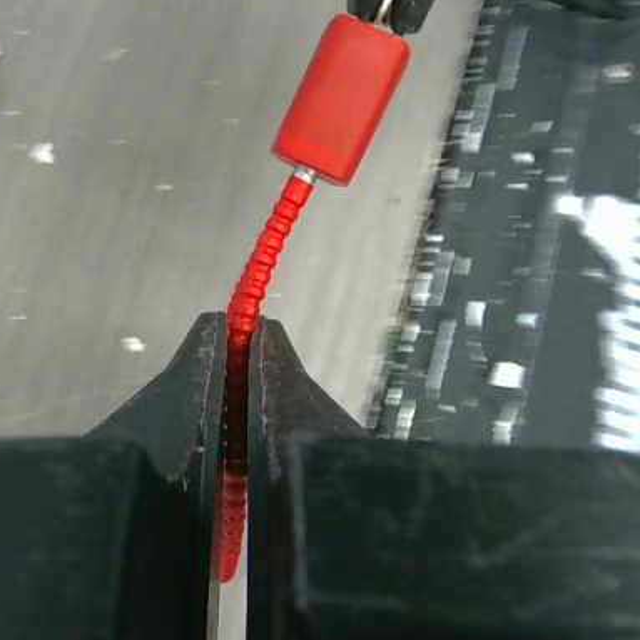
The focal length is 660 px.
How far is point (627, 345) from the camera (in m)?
0.326
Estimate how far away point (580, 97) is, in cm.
35.1
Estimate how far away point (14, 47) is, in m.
0.341
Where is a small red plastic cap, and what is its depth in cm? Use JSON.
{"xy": [358, 67], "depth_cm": 12.3}
